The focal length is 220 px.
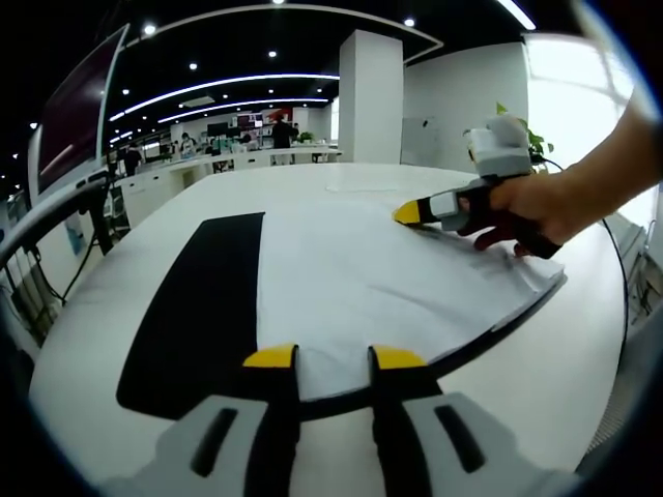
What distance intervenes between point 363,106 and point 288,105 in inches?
172.88

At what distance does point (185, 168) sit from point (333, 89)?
510.4cm

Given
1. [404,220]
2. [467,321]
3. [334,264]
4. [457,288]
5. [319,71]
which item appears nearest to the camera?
[467,321]

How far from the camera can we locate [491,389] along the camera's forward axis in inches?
3.35

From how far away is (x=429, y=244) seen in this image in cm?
23.0

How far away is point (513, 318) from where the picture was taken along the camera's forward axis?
0.129m

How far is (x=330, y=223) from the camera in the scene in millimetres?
292

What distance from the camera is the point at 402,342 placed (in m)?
0.123

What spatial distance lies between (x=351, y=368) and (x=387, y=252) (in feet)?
0.444

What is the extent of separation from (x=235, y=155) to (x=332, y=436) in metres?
2.489

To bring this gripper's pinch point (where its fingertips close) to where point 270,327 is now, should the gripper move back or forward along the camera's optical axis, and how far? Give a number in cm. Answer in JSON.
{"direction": "forward", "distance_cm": 2.1}

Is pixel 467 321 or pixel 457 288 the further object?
pixel 457 288

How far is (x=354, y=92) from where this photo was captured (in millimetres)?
2250

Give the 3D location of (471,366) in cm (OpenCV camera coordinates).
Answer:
(8.8, 7.5, 10.4)

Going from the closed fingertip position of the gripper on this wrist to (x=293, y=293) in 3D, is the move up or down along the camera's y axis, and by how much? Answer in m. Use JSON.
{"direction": "up", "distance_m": 0.023}

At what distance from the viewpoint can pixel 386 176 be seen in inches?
27.62

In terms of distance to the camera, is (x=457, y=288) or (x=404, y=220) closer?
(x=457, y=288)

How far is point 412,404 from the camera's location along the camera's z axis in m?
0.054

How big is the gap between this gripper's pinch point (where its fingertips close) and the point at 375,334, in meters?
0.028

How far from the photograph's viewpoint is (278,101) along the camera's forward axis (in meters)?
5.322

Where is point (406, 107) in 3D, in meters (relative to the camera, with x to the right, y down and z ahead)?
(1.295, -2.535, 3.155)

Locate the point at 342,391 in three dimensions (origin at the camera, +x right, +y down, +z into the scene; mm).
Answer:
(4, 76, 97)

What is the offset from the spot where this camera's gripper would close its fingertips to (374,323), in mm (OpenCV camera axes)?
(23, -8, 23)

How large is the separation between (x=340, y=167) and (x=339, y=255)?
755 millimetres

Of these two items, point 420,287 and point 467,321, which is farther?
point 420,287

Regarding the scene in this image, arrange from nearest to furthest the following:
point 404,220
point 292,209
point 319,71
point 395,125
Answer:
point 404,220, point 292,209, point 395,125, point 319,71

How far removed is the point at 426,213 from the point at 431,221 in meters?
0.010
